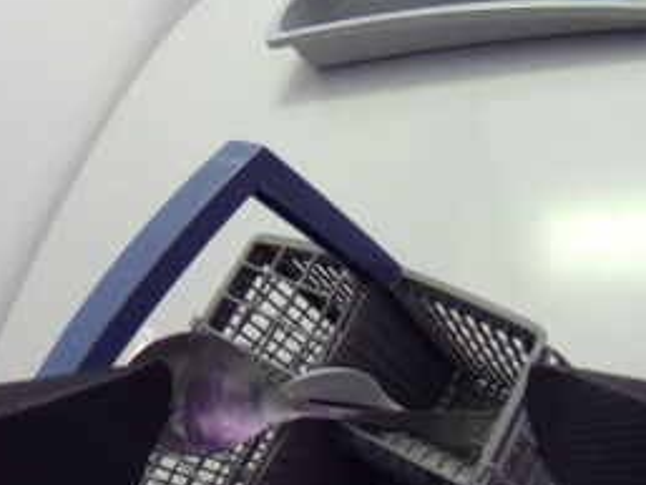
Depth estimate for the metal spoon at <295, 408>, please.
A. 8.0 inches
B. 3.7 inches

A

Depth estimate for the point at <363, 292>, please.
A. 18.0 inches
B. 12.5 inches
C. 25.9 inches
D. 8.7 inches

D

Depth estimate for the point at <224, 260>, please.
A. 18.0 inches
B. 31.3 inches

A

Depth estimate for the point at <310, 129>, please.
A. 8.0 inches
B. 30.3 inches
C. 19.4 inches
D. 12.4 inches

C

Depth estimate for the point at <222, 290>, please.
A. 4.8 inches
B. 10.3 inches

B

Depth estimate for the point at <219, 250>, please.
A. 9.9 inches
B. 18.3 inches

B

